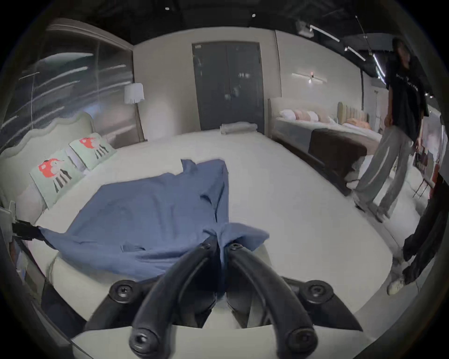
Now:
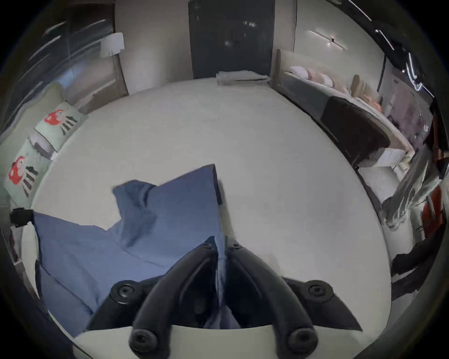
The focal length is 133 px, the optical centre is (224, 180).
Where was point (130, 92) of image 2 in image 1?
[148, 139]
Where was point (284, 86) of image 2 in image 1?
[277, 130]
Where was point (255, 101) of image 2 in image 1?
[248, 143]
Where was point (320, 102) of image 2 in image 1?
[307, 137]
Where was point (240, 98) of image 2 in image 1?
[238, 142]
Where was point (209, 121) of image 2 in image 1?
[220, 154]
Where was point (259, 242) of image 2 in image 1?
[247, 189]
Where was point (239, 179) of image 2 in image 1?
[237, 173]
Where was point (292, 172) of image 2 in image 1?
[265, 169]
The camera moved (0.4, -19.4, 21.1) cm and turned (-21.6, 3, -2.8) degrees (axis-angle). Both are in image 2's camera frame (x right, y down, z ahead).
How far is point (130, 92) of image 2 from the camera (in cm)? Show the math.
In image 1: (148, 139)
Lens distortion: too large to triangulate
Estimated depth ≈ 177.6 cm
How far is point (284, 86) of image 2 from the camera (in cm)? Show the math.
In image 1: (277, 130)
Lens distortion: too large to triangulate
Estimated depth ≈ 176.5 cm
